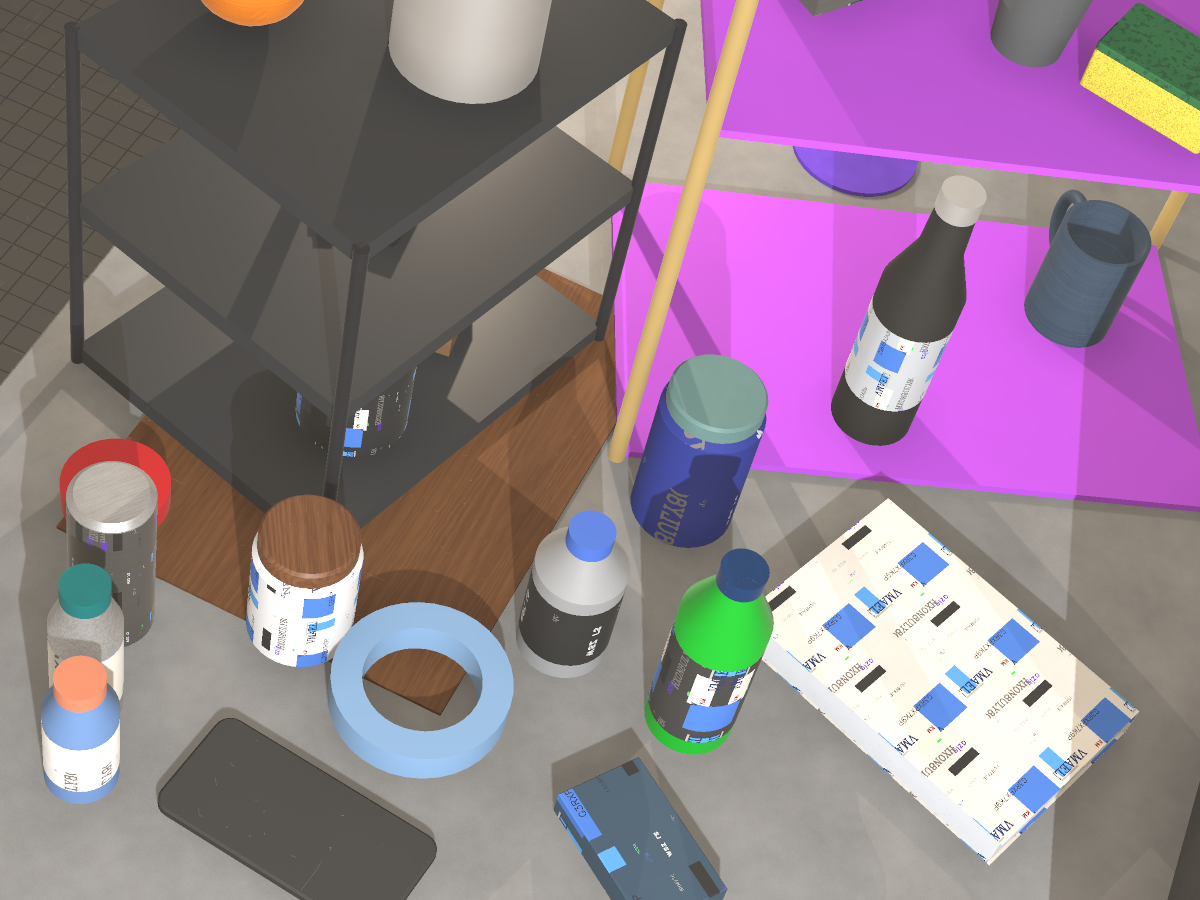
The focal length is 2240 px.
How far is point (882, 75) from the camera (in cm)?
138.7
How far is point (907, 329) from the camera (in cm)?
152.1
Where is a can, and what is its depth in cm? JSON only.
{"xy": [117, 536], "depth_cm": 131.5}
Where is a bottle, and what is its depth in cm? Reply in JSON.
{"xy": [711, 656], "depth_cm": 135.1}
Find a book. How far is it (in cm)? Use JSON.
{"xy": [940, 679], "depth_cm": 147.4}
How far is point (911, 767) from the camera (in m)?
1.436
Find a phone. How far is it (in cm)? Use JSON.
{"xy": [293, 820], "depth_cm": 135.3}
